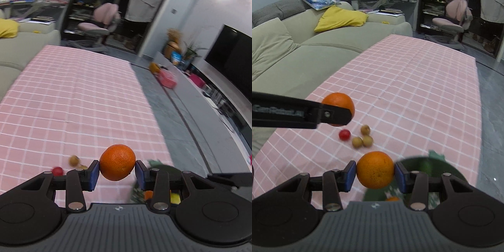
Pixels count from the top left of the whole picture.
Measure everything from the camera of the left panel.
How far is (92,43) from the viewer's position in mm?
2096

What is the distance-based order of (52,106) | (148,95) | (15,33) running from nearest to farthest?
(52,106) → (15,33) → (148,95)

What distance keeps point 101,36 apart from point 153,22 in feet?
3.93

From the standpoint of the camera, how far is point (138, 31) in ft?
10.00

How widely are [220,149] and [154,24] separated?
8.347ft

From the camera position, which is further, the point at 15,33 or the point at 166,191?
the point at 15,33

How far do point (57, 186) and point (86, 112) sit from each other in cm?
40.9

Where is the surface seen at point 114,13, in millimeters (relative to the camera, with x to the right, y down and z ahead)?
(-148, -1655, 1651)

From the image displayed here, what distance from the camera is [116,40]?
3.40 m

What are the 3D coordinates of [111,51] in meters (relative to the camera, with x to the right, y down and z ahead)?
(-0.255, -1.410, 2.466)

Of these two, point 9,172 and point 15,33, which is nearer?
point 9,172

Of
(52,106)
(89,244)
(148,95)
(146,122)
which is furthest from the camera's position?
(148,95)

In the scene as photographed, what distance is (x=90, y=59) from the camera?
2.633 ft

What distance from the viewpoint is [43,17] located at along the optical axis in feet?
3.34

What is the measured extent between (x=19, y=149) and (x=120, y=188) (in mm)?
276

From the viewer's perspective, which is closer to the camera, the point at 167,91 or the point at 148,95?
the point at 148,95

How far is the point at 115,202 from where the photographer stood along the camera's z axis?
30.4cm

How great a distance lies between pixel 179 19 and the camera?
2206mm

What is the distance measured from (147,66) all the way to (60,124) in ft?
7.95

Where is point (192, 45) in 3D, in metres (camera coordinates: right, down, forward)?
(1.108, -1.330, 1.945)

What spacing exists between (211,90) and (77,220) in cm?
210.7

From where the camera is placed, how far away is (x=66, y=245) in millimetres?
33

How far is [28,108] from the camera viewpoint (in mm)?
380
